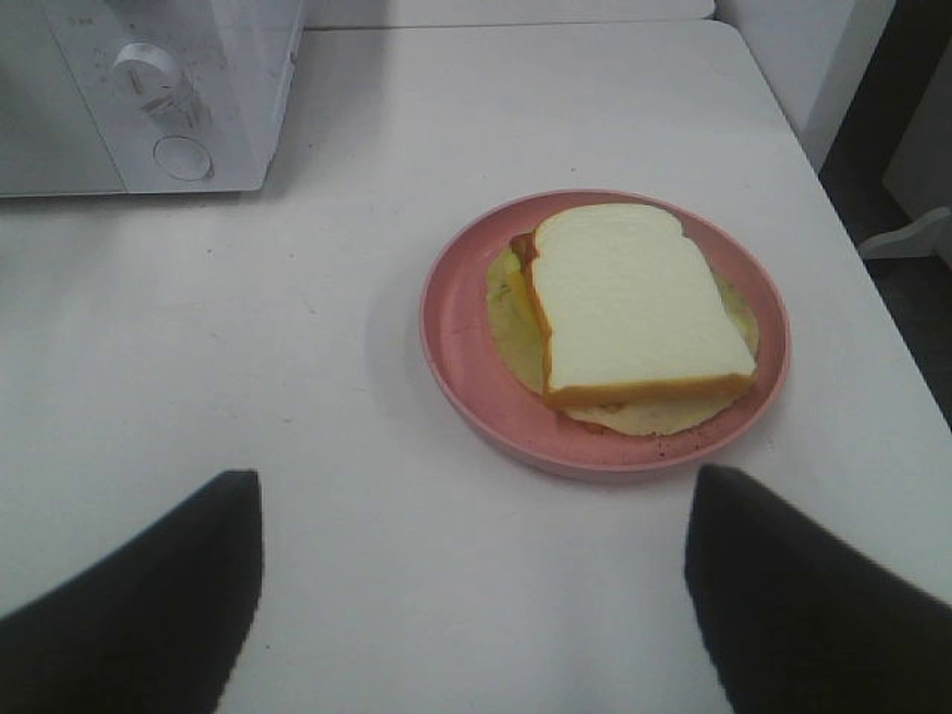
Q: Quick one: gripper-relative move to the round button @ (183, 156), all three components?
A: 7.2 inches left, then 0.1 inches up, then 15.7 inches forward
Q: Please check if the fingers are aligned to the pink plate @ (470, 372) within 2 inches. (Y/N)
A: N
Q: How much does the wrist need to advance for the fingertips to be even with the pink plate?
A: 11.5 inches
